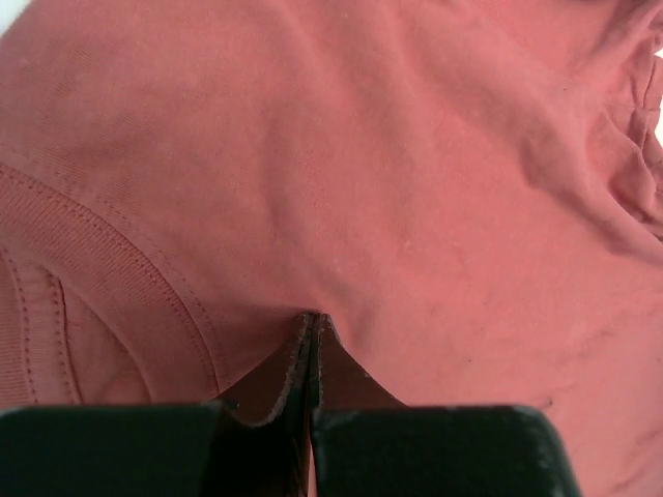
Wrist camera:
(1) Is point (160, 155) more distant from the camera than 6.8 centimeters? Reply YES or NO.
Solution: YES
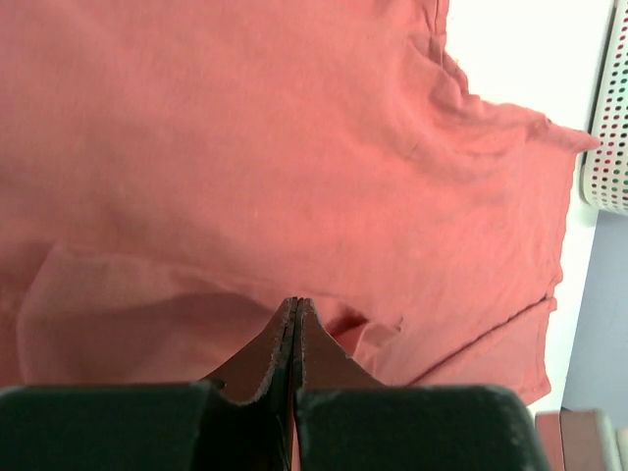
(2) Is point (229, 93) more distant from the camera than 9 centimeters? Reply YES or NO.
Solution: YES
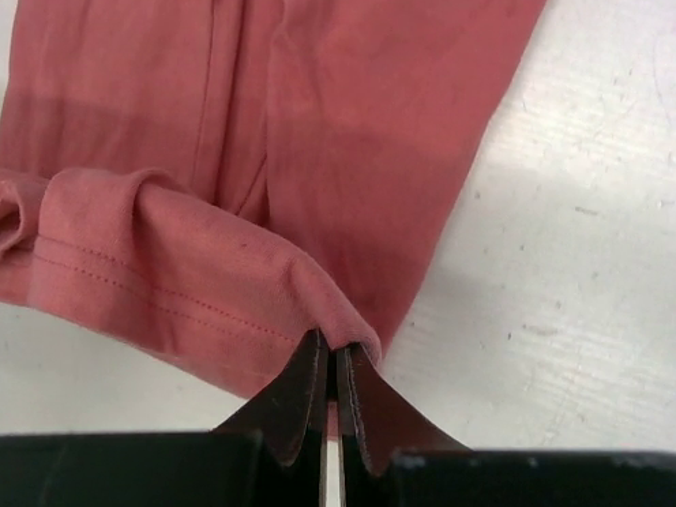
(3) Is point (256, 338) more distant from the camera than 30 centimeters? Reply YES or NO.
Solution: NO
